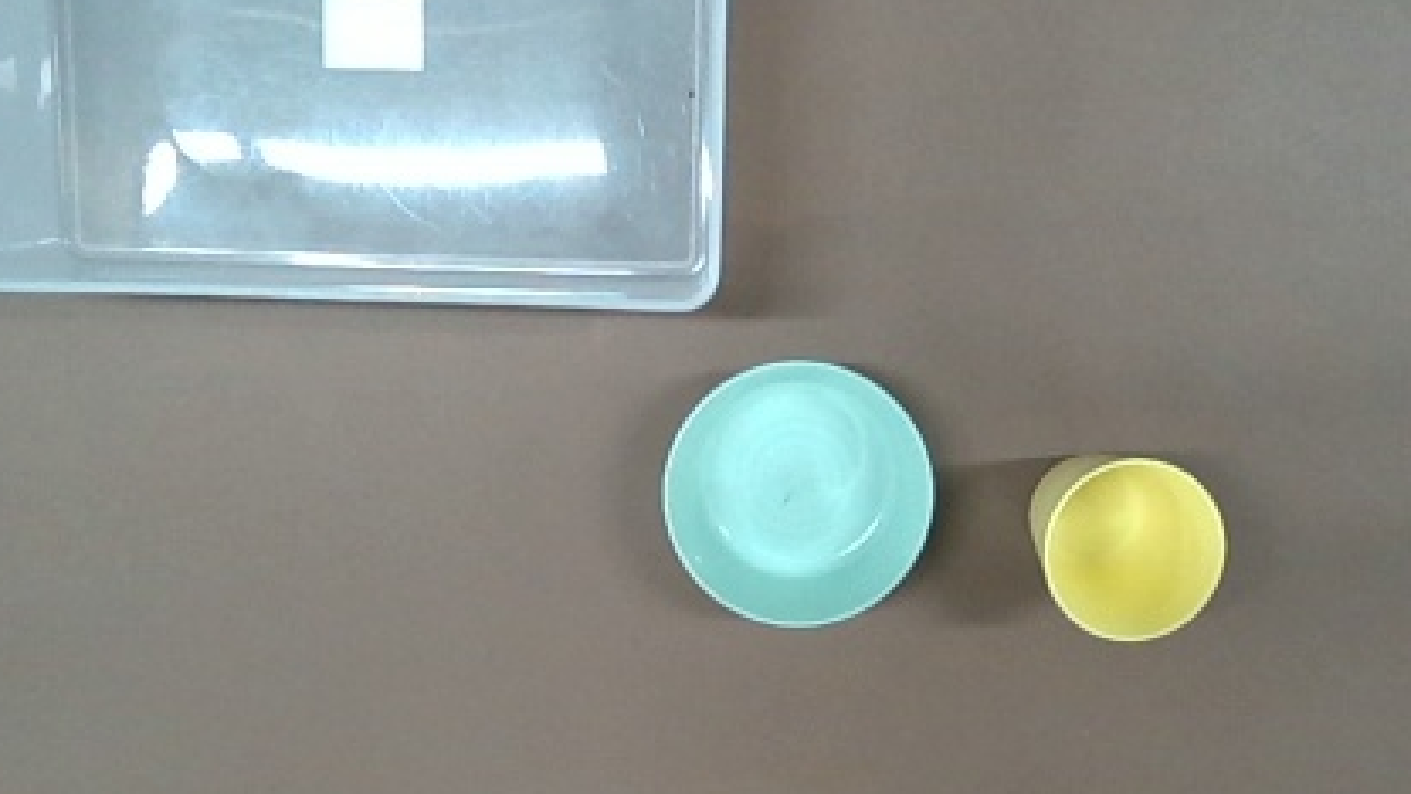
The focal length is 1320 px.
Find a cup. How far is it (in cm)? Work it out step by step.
Pixel: (1134, 554)
Endpoints: (1032, 549), (1226, 549)
Size in the image = 1226 − 1032 = 194 px
Real size ≈ 8.2 cm
Distance = focal length × real size ÷ size in the image = 1320 × 8.2 ÷ 194 = 55.8 cm
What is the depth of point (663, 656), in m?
0.640
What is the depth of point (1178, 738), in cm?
64.6
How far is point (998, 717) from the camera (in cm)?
64.5
